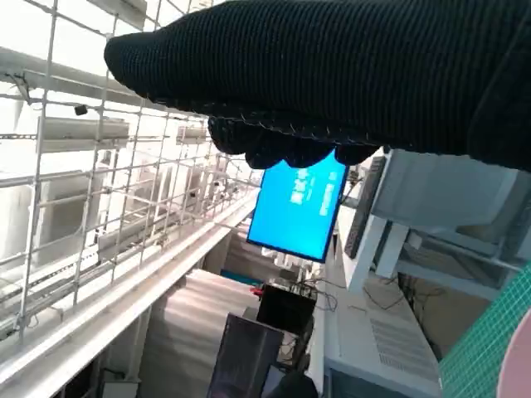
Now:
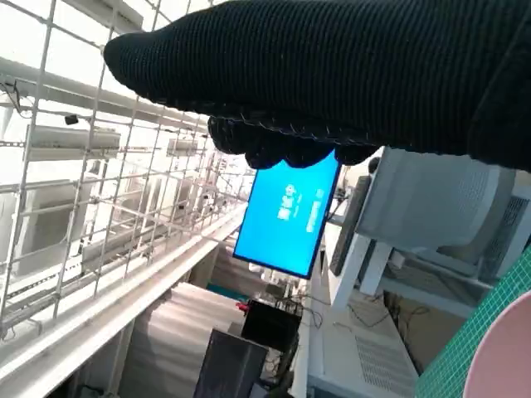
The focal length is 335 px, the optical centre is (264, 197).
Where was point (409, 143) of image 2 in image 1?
on the gripper
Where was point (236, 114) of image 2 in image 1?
on the gripper
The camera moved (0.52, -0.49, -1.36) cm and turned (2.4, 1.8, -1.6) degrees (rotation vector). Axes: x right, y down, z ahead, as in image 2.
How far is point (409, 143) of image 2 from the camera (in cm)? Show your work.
In image 1: it moves with the camera, so can't triangulate
Depth ≈ 6.2 cm
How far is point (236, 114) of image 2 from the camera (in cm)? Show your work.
In image 1: it moves with the camera, so can't triangulate
Depth ≈ 7.3 cm
